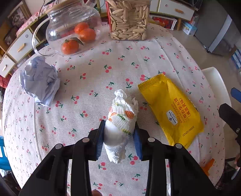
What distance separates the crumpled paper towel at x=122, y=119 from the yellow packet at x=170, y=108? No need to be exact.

Roughly 0.08 m

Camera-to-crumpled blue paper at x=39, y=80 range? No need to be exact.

Roughly 0.10 m

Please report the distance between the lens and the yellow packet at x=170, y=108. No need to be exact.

Roughly 0.12 m

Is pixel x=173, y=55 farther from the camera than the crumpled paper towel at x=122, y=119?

Yes

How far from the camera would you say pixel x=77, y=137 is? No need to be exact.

Roughly 0.13 m

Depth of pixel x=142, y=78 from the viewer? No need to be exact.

Roughly 0.15 m

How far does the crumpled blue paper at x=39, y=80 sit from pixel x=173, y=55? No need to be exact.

Roughly 0.26 m

